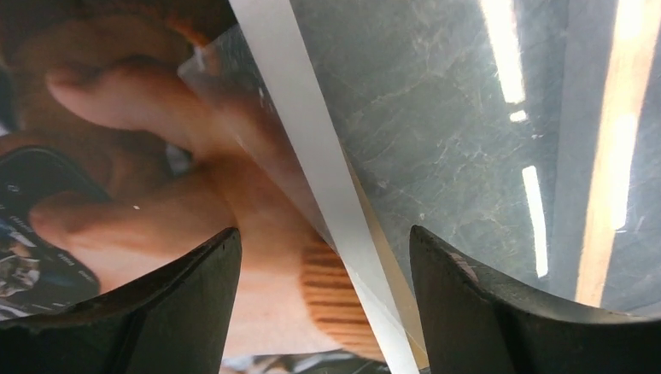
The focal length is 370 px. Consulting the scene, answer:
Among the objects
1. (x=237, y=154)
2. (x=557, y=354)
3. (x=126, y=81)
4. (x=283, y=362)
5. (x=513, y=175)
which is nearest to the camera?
(x=557, y=354)

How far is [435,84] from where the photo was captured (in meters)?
0.134

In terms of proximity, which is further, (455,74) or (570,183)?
(570,183)

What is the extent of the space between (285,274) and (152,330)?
0.099 meters

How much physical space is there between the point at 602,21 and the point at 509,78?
0.035 metres

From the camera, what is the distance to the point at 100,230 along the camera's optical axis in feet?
0.470

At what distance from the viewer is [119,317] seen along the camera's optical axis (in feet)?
0.210

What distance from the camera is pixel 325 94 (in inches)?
5.12

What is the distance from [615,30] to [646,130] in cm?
5.4

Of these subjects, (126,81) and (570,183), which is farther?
(570,183)

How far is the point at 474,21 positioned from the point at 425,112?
0.111ft

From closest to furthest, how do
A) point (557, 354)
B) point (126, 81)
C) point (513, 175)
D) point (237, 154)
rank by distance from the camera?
point (557, 354)
point (126, 81)
point (237, 154)
point (513, 175)

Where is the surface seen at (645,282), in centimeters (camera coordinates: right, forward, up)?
(19.0, 22.2, -5.8)

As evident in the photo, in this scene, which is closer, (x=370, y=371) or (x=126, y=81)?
(x=126, y=81)

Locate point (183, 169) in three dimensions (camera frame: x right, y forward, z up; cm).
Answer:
(-5.4, 13.4, 0.6)

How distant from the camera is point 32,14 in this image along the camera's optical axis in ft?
0.331

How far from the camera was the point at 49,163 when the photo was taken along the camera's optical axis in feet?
0.412

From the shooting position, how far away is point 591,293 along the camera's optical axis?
21.2cm

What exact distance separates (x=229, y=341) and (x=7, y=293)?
98 millimetres

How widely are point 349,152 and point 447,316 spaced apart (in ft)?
0.228

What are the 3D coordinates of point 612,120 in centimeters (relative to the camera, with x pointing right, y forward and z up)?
(11.8, 15.3, 2.8)

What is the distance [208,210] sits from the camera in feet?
0.475

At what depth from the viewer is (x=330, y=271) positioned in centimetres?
17.2
